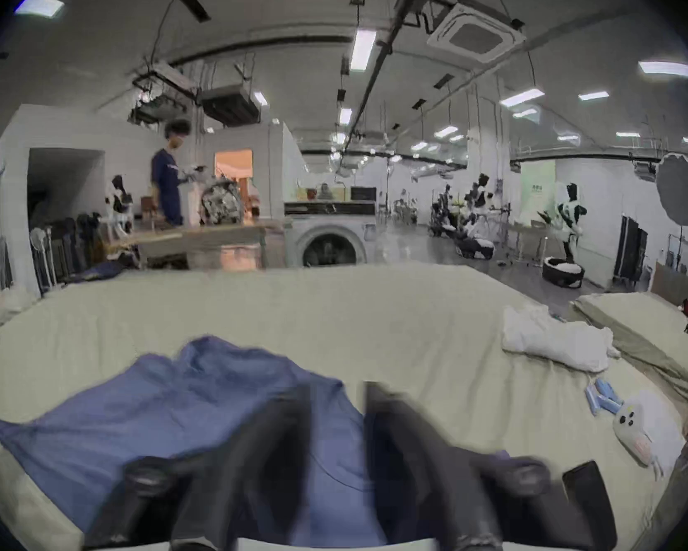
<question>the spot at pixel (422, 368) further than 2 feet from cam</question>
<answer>no</answer>
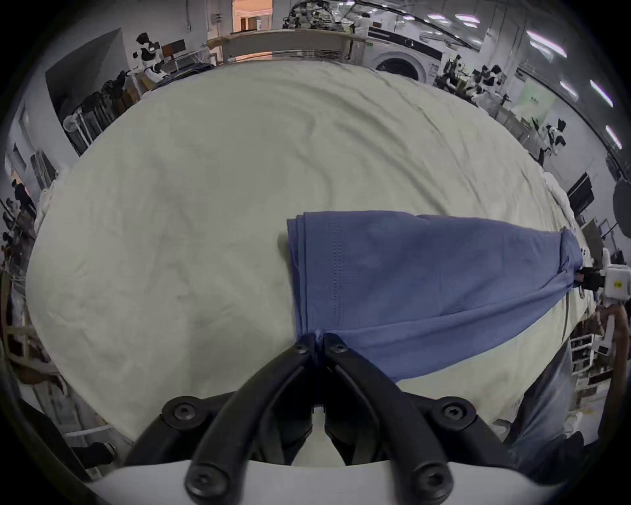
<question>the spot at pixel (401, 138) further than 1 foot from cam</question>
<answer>no</answer>
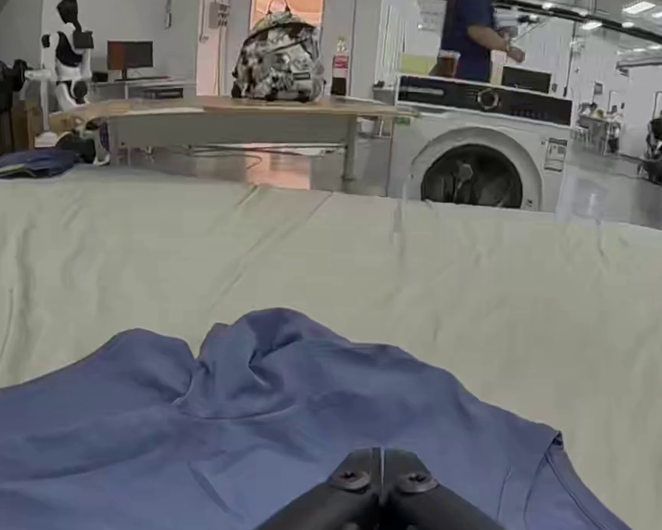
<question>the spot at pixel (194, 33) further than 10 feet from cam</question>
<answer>yes</answer>
